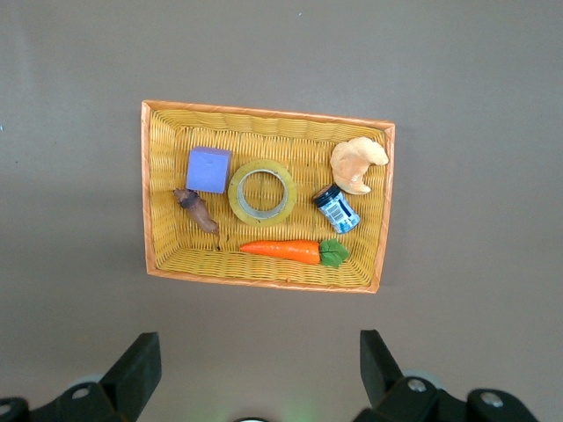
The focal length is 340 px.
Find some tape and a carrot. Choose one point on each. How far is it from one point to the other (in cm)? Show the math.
Tape: at (255, 217), depth ≈ 56.2 cm
Carrot: at (303, 251), depth ≈ 57.9 cm
Offset in the image plane ≈ 9.9 cm
Depth offset = 57.9 - 56.2 = 1.7 cm
Total distance = √(offset in the image plane² + depth offset²) = √(9.9² + 1.7²) = 10.0 cm
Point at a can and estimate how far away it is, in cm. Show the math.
Pixel: (329, 200)
Edges: (322, 189), (352, 229)
Apparent size = √((352 - 322)² + (229 - 189)²) = 50 px
True size ≈ 8.2 cm
Distance = focal length · true size / apparent size = 340 · 8.2 / 50 = 55.8 cm
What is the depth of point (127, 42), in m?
0.548
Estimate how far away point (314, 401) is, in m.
0.664
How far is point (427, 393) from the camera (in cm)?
10.0
